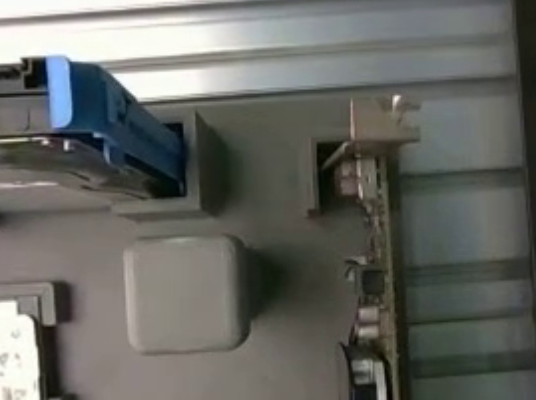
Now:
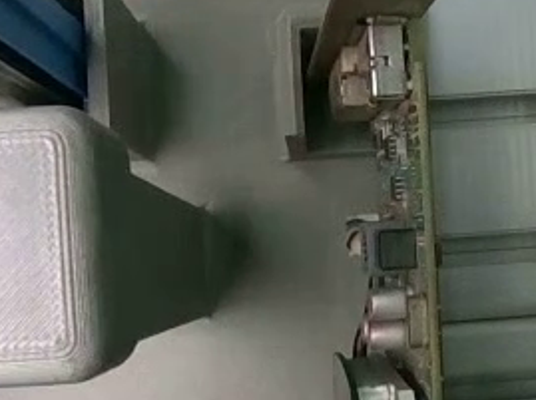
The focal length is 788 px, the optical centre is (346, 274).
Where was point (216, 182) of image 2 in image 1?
[260, 230]
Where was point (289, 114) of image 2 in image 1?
[309, 194]
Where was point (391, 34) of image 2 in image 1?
[369, 164]
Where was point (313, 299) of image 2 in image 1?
[323, 307]
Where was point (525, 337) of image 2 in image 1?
[464, 333]
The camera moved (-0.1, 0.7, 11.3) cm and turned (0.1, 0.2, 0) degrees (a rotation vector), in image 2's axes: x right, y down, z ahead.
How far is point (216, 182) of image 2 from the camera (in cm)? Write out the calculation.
In image 1: (260, 230)
Lens distortion: small
Corrected for the turn = (260, 230) rotated by (-0.1, -0.2, 0) degrees = (257, 231)
Parallax in y = 231 - 182 = 49 px
Pixels from centre = 231 - 274 = -43 px
Depth = (focal length * move down - pixels from centre * move ahead) / parallax = (788 * 0.7 - (-43) * 11.3) / 49 = (551.6 - (-485.9)) / 49 = 1037.5 / 49 = 21.2 cm
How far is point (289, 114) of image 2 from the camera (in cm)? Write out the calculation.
In image 1: (309, 194)
Lens distortion: small
Corrected for the turn = (309, 194) rotated by (-0.1, -0.2, 0) degrees = (306, 195)
Parallax in y = 195 - 114 = 81 px
Pixels from centre = 195 - 274 = -79 px
Depth = (focal length * move down - pixels from centre * move ahead) / parallax = (788 * 0.7 - (-79) * 11.3) / 81 = (551.6 - (-892.7)) / 81 = 1444.3 / 81 = 17.8 cm
